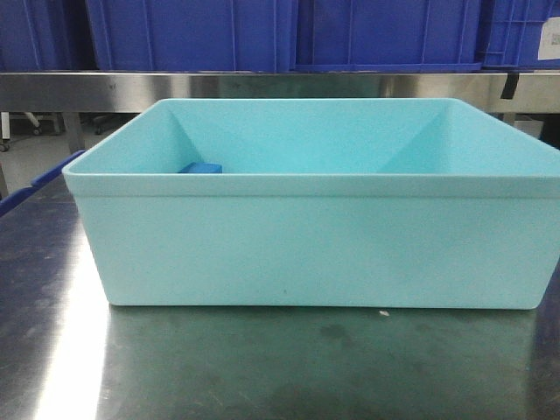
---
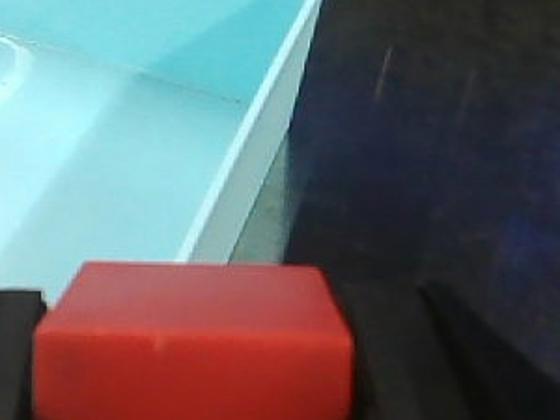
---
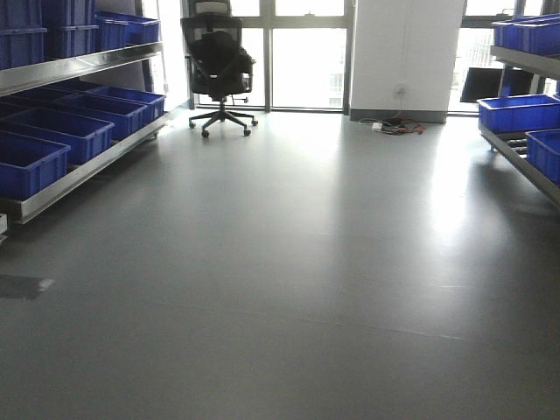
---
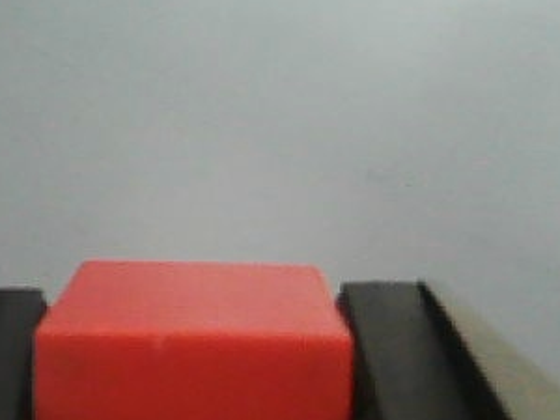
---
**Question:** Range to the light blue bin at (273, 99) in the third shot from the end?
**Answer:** 35.7 centimeters

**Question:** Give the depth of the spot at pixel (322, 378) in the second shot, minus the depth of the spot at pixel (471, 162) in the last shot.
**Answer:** -150.2 centimeters

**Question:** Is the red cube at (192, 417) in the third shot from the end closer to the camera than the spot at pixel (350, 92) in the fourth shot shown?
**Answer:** yes

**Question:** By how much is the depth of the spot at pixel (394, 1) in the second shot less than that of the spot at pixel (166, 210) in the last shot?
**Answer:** 88.4 centimeters

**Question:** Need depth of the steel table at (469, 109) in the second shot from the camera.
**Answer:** 49.5 centimeters

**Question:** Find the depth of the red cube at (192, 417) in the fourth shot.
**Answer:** 10.6 centimeters

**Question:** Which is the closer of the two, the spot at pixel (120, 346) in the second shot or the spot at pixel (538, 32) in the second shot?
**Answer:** the spot at pixel (120, 346) in the second shot

